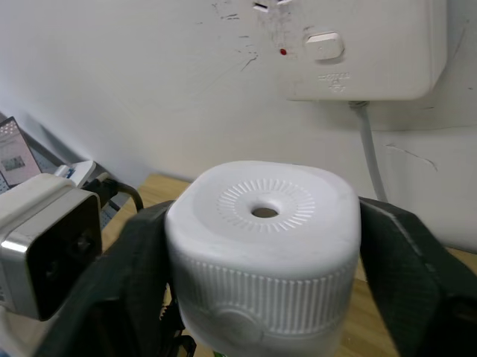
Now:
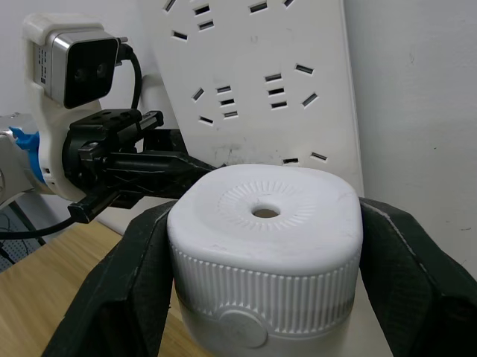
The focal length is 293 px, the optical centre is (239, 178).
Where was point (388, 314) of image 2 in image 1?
on the gripper
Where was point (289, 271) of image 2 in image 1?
moved
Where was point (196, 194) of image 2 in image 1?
on the gripper
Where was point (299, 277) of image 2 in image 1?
moved
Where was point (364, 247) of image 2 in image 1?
on the gripper
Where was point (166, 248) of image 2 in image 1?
on the gripper
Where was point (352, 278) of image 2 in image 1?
on the gripper
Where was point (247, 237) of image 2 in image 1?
moved
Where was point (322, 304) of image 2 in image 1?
on the gripper
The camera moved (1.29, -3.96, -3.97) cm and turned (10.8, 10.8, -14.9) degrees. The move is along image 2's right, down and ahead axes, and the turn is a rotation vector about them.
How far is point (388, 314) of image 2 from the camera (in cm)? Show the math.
Match in image 1: it moves with the camera, so can't triangulate
Depth ≈ 7.3 cm
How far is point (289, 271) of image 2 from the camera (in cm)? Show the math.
Match in image 1: it moved, so can't triangulate
Depth ≈ 6.6 cm
